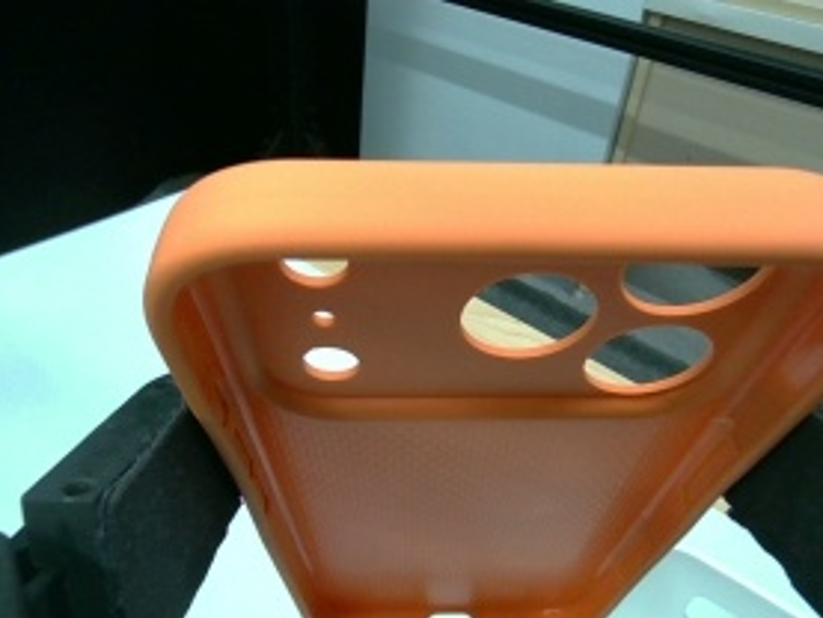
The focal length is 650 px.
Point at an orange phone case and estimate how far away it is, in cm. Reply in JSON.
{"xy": [497, 432], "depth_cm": 8.7}
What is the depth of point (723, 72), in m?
0.93
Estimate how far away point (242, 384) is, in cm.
7.9
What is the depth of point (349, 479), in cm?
9.8
